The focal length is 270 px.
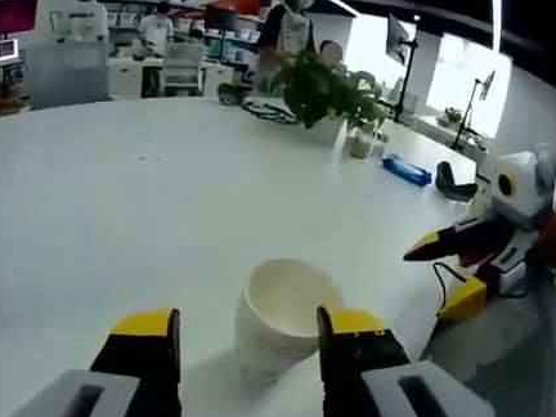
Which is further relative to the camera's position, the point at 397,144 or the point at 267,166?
the point at 397,144

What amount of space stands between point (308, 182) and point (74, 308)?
527mm

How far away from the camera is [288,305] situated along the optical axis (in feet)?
0.681

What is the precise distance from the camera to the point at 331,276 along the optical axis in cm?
38.0

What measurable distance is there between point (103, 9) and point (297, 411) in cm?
254.2

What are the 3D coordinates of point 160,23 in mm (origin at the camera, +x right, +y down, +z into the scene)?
(-1614, -2610, 2949)

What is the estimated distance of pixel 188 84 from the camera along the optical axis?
9.177 ft

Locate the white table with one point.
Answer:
[85,197]

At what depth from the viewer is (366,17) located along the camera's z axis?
490.7cm

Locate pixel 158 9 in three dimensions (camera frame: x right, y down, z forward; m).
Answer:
(-1.636, -2.835, 2.857)

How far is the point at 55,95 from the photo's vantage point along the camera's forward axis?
1.009 meters

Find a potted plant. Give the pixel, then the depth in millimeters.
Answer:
(322, 89), 751 millimeters

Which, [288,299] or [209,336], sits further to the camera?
[209,336]

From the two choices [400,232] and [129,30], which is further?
[129,30]

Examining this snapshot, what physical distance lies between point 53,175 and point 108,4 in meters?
4.821

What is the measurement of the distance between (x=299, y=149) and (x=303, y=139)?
0.127 metres

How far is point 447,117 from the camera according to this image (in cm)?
359.9

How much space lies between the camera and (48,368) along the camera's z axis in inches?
6.08

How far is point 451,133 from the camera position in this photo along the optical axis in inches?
120.21
